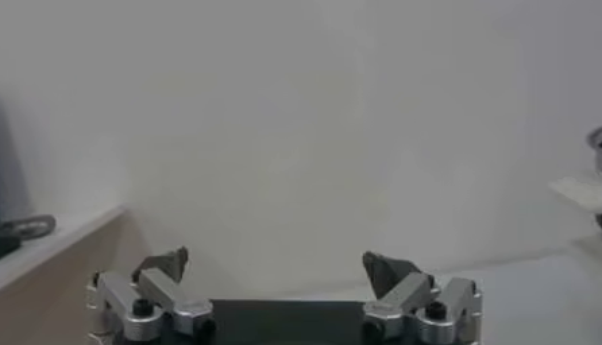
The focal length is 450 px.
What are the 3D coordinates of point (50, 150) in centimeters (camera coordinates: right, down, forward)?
(-42.6, -3.7, 71.8)

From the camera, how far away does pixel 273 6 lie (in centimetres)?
64.4

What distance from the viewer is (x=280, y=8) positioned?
25.32 inches

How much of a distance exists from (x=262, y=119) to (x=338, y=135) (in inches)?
4.56

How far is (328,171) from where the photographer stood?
67.7cm

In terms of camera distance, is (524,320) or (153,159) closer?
(524,320)

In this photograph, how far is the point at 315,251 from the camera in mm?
700

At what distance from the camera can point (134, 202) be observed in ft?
2.361

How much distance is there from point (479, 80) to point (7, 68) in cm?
74.9

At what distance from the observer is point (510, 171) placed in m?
0.655

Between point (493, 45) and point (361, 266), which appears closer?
point (493, 45)

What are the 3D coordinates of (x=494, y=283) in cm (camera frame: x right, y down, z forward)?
(25.3, 14.6, 61.8)

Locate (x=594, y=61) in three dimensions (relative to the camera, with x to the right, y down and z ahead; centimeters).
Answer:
(39.1, -14.9, 62.6)

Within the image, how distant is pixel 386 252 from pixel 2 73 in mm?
698

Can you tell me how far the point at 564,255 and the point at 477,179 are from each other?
0.515ft

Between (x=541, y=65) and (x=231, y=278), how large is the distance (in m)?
0.550

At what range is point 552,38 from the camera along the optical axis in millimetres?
624

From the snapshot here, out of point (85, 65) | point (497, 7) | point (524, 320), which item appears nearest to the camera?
point (524, 320)

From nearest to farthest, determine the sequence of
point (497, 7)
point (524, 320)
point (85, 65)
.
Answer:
point (524, 320), point (497, 7), point (85, 65)

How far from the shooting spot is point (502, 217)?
666mm

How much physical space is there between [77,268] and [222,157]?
1.109 ft

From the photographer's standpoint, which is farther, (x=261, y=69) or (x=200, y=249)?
(x=200, y=249)

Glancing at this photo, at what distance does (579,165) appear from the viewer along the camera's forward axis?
649 mm
